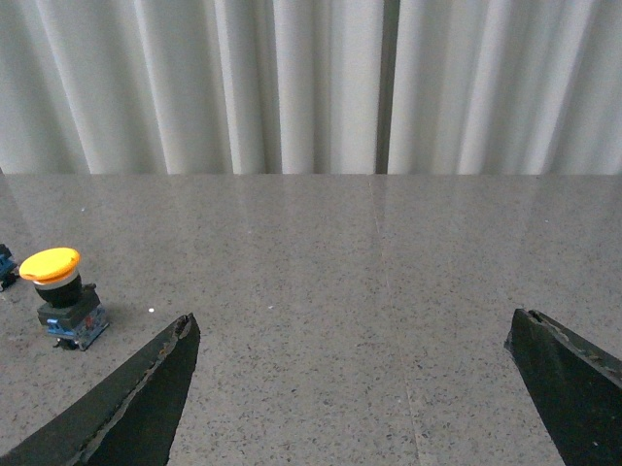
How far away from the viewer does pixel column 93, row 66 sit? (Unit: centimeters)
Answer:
57.2 centimeters
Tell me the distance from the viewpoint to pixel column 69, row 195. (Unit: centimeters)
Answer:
56.9 centimeters
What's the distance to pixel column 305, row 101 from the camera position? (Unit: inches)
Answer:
23.1 inches
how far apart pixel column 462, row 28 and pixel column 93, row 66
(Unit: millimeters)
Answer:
540 millimeters
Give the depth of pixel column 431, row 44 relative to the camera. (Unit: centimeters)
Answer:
54.5 centimeters
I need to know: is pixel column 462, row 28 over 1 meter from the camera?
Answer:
no
